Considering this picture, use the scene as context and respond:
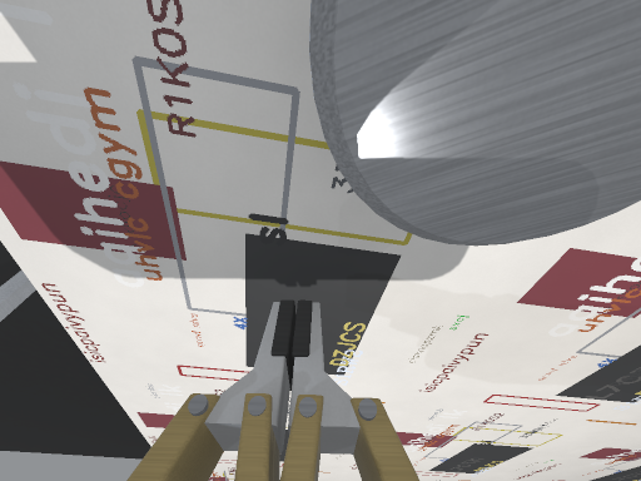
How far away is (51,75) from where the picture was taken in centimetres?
7.4

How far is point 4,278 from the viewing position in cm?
131.4

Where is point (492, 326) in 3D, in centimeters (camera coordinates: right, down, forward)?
(9.3, 4.6, 14.4)

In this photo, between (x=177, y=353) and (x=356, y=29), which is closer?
(x=356, y=29)

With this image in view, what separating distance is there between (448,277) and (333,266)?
0.174ft

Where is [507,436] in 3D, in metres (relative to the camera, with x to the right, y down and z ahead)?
(0.177, 0.185, 0.252)

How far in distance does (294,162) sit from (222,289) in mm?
75

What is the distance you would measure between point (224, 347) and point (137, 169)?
113 millimetres

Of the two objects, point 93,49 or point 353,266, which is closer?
point 93,49

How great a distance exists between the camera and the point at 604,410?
8.31 inches

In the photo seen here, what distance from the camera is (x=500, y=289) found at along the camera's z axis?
0.126 m

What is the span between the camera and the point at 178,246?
0.368ft

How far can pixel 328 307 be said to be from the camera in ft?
0.446

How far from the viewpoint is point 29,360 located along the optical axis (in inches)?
71.33

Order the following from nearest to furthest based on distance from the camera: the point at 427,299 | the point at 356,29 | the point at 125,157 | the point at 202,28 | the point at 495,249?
the point at 356,29
the point at 202,28
the point at 125,157
the point at 495,249
the point at 427,299

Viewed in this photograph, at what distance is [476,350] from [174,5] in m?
0.201

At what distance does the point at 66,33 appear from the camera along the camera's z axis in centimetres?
6.8
